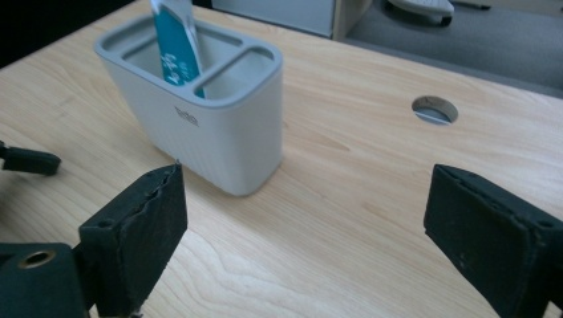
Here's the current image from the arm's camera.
Operator: Is the spot at (465, 52) farther from the camera than the spot at (303, 85)?
[A] No [B] Yes
Robot: B
Operator: Let me know the depth of the spot at (449, 241).
[A] 13.7 cm [B] 8.1 cm
Robot: B
Operator: What's the camera depth reading for the spot at (466, 52)?
[A] 266.5 cm [B] 144.0 cm
Robot: B
Operator: From this vantage point, how far off is the spot at (547, 32)?
[A] 152.6 cm [B] 279.8 cm
Robot: A
Operator: How far does the camera sit from the spot at (21, 29)?
[A] 69.9 cm [B] 117.9 cm
Robot: B
Operator: Between the spot at (449, 241) and the spot at (21, 29), how far is it?
[A] 93.4 cm [B] 165.7 cm
Robot: B
Operator: From the viewpoint of this shot, is the spot at (324, 202) under 20 cm away?
[A] Yes [B] No
Robot: B
Operator: Quick check: how far is the spot at (547, 32) from the spot at (303, 85)?
[A] 128.6 cm [B] 189.9 cm
Robot: B
